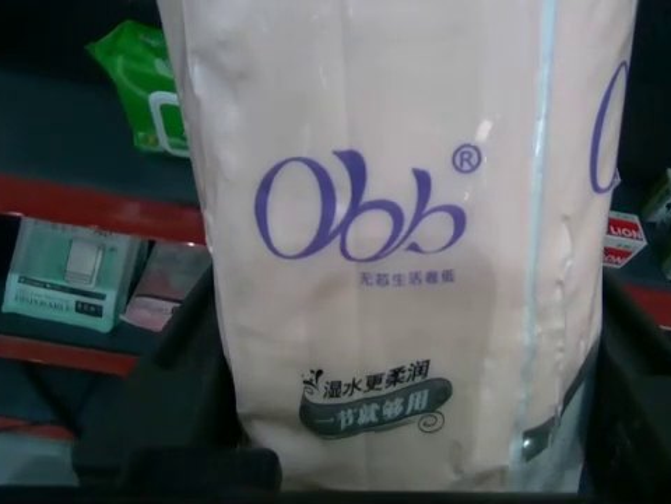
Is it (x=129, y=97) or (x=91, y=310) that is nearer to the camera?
(x=129, y=97)

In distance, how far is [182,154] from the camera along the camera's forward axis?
445 millimetres

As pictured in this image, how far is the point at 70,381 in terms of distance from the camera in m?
1.065

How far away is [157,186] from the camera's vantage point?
1.441ft

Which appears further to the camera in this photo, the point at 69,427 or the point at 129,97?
the point at 69,427

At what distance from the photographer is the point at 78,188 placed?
17.07 inches

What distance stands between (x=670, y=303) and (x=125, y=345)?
0.754 meters

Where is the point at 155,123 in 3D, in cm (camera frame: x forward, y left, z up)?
(41.8, 16.0, 11.4)

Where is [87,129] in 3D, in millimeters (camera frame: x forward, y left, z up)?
(477, 251, 124)

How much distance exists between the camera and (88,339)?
76.6 cm

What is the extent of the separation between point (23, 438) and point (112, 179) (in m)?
0.938

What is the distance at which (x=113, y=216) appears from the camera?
0.440 metres

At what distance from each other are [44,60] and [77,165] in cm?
17.3

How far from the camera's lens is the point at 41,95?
19.71 inches

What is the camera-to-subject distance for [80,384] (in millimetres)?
1063

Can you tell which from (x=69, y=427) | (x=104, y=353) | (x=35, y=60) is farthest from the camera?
(x=69, y=427)

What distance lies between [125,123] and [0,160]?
0.372ft
